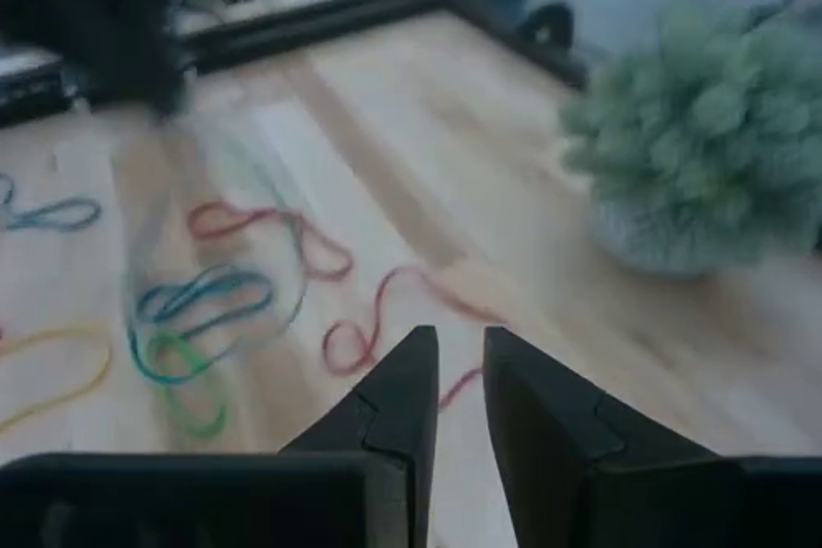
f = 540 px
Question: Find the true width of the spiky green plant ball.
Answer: 131 mm

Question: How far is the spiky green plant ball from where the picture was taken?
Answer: 244 mm

